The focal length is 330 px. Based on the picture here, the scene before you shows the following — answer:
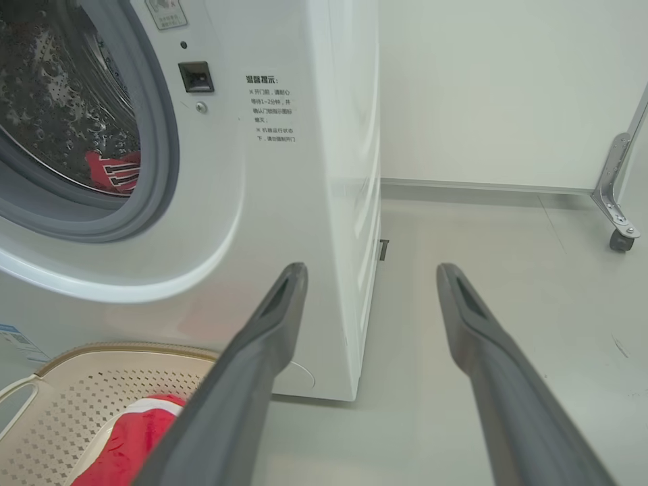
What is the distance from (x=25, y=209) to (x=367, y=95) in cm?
40.4

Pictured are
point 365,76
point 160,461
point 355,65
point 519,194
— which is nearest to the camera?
point 160,461

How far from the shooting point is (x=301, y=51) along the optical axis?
0.20 m

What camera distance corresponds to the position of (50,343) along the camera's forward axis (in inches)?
20.21

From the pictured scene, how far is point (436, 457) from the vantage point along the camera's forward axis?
421 millimetres

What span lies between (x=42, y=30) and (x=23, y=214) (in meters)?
0.33

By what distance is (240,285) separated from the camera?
347 mm

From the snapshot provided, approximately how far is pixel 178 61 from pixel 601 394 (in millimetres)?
663

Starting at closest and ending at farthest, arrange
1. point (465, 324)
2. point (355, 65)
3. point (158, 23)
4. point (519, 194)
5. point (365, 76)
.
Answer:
point (465, 324) < point (158, 23) < point (355, 65) < point (365, 76) < point (519, 194)

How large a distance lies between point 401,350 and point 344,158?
0.38m

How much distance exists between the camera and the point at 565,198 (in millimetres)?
871

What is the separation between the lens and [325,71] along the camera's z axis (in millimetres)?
217

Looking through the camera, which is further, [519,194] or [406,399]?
[519,194]

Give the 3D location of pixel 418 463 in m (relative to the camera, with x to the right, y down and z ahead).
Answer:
(0.122, 0.286, 0.417)

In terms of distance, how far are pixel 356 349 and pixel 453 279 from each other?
0.38 meters

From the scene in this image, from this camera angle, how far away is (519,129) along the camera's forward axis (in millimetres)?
724

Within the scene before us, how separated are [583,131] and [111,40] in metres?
0.87

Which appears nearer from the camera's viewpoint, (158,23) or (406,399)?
(158,23)

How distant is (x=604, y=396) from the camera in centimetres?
44.9

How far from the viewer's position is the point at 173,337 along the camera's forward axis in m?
0.43

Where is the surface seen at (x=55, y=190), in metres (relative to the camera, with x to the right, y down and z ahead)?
(-0.315, -0.063, 0.413)

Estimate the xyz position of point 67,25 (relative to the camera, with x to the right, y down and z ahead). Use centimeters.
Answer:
(-39.9, -33.9, 53.2)

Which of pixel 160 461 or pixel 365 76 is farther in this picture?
pixel 365 76
